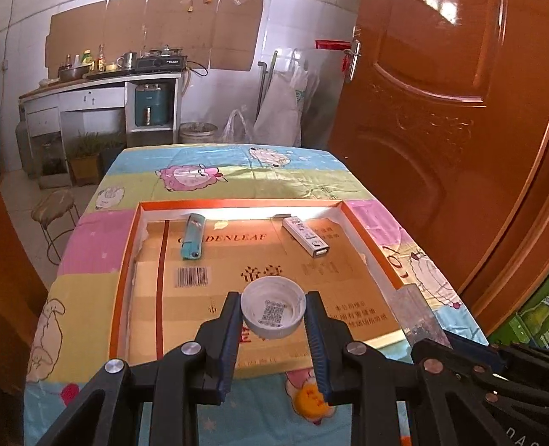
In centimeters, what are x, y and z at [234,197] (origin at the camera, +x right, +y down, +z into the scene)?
(-6.4, -4.1, 41.6)

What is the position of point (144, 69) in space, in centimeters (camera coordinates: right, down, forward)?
(-75.0, -89.7, 116.7)

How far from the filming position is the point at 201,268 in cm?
27.2

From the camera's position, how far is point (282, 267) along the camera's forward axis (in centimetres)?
29.4

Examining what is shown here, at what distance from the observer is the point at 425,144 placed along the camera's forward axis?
61.9cm

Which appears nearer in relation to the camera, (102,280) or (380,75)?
(102,280)

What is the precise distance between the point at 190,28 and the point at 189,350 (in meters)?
2.13

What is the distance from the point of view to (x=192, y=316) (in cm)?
22.6

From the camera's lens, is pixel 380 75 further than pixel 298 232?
Yes

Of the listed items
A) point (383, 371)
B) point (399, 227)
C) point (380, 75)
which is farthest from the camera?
point (380, 75)

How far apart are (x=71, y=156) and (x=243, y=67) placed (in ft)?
4.79

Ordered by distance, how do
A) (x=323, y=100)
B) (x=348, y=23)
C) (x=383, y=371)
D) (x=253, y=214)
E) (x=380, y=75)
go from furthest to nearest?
(x=348, y=23) → (x=323, y=100) → (x=380, y=75) → (x=253, y=214) → (x=383, y=371)

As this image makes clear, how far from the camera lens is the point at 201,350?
2.97 inches

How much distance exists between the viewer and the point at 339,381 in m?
0.07

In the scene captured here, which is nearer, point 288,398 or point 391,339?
point 288,398

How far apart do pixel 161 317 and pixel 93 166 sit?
173.7cm

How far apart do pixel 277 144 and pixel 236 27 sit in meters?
1.09

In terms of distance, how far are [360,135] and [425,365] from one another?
96.3 cm

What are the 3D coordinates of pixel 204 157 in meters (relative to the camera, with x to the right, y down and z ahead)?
(-0.151, -0.142, 0.531)

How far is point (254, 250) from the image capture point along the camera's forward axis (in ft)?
1.02

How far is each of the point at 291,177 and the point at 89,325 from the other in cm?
42.7

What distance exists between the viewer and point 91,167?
1435 mm

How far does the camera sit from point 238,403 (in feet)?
0.56
